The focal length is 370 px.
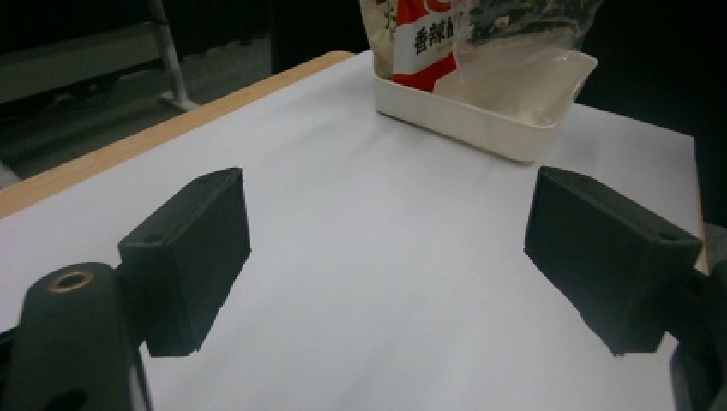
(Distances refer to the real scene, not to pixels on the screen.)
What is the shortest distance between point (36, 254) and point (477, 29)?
403mm

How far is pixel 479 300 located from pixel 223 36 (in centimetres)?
262.3

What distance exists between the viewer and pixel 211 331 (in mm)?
242

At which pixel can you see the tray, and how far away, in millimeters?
[479,120], 404 millimeters

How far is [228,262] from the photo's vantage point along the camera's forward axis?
92mm

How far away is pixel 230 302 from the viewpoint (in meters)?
0.259

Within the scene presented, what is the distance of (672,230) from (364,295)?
0.217 metres

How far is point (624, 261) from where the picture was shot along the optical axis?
0.075 meters

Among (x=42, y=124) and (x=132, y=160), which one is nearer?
(x=132, y=160)

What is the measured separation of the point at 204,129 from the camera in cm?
43.0

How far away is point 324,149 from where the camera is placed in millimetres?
415

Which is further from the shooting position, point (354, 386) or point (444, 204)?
point (444, 204)

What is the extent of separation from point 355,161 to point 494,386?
0.252 m

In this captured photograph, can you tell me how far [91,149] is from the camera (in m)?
1.517

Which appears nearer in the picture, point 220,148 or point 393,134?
point 220,148

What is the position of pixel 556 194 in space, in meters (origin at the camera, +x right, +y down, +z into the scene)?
(0.049, -0.003, 0.094)

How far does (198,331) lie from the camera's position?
0.077 metres

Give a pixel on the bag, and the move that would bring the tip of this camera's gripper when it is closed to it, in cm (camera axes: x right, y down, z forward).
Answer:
[429, 33], offset (6.9, -18.9, 30.9)

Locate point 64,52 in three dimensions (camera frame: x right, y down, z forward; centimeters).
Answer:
(-111.5, -57.3, 137.5)
